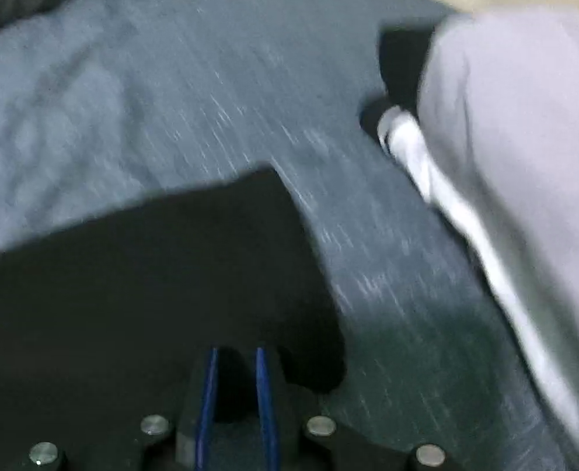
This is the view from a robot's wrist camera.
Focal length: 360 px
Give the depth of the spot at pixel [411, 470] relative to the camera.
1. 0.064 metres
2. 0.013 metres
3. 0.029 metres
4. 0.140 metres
1.
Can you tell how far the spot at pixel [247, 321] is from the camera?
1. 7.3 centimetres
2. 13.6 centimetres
2.
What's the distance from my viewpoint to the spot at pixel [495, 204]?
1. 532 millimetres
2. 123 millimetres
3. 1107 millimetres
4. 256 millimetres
2.
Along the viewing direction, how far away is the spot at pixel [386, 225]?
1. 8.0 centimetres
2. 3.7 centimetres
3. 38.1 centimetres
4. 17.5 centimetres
4.
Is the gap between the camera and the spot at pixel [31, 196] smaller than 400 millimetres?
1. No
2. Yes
2.
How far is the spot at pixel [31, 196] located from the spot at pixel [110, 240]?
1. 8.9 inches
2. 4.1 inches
2.
